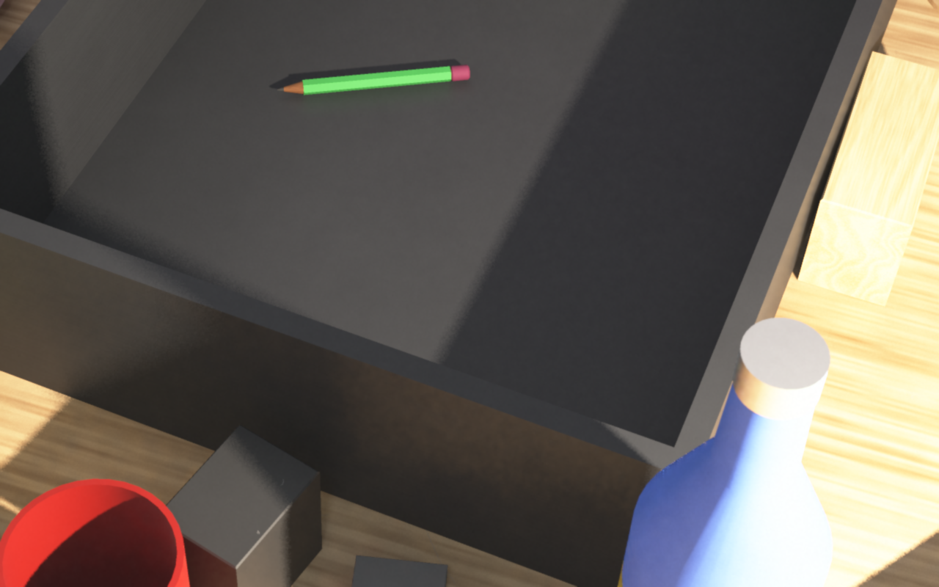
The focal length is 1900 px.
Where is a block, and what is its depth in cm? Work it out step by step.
Position in the image: (875, 181)
Endpoints: (842, 292), (912, 62)
Size in the image = √((912 - 842)² + (292 - 62)²) = 240 px
Real size ≈ 13.6 cm
Depth = focal length · real size / size in the image = 1900 · 13.6 / 240 = 107.7 cm
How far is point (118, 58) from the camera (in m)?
1.060
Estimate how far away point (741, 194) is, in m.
1.074
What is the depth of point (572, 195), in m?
1.067
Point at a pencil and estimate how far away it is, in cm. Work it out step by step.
Position in the image: (379, 80)
Endpoints: (277, 90), (469, 71)
Size in the image = √((469 - 277)² + (90 - 71)²) = 193 px
Real size ≈ 11.3 cm
Depth = focal length · real size / size in the image = 1900 · 11.3 / 193 = 111.2 cm
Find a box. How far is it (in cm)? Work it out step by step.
Position in the image: (249, 516)
Endpoints: (166, 505), (320, 505)
Size in the image = 320 - 166 = 154 px
Real size ≈ 7.4 cm
Depth = focal length · real size / size in the image = 1900 · 7.4 / 154 = 91.3 cm
